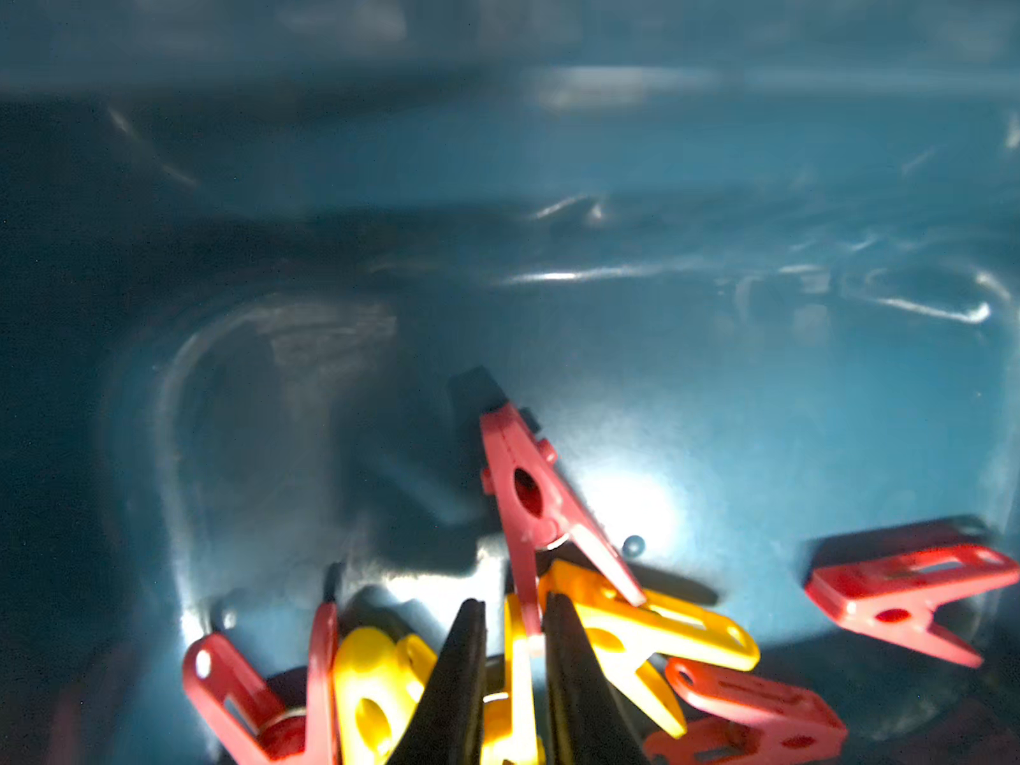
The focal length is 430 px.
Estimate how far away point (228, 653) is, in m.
0.097
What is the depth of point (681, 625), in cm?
10.5
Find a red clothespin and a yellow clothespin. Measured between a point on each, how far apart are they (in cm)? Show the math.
Red clothespin: pixel (883, 596), depth ~ 10.9 cm
Yellow clothespin: pixel (674, 628), depth ~ 10.3 cm
Gap in the image plane ~ 5.6 cm
Depth gap = 10.9 - 10.3 = 0.6 cm
Total distance = sqrt(gap in the image plane**2 + depth gap**2) = sqrt(5.6**2 + 0.6**2) = 5.6 cm
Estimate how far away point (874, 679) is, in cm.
12.9
